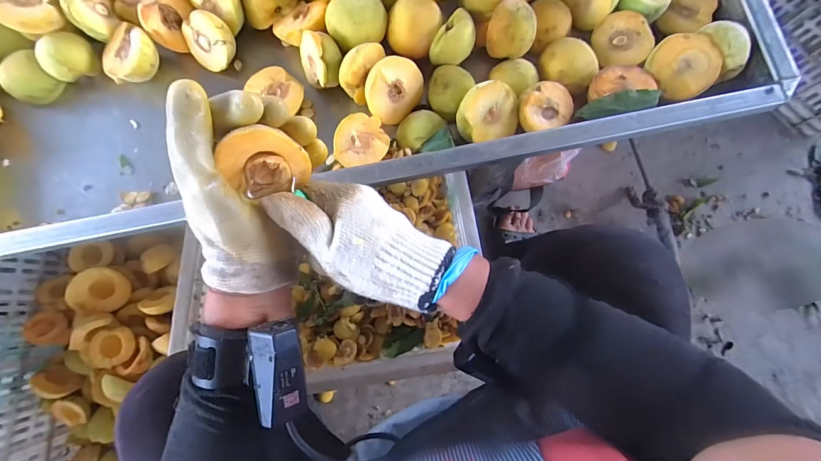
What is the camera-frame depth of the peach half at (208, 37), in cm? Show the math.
Edge pixels: (186, 19), (230, 63)
Actual size parallel to the image plane ≈ 7.2 cm
Size in pixels = √((230 - 186)² + (63 - 19)²) = 62 px
Focal length ≈ 360 px
Depth = focal length · actual size / size in pixels = 360 · 7.2 / 62 = 41.8 cm
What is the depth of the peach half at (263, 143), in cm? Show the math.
Edge pixels: (214, 158), (309, 158)
Actual size parallel to the image plane ≈ 6.8 cm
Size in pixels = 309 - 214 = 95 px
Depth = focal length · actual size / size in pixels = 360 · 6.8 / 95 = 25.8 cm
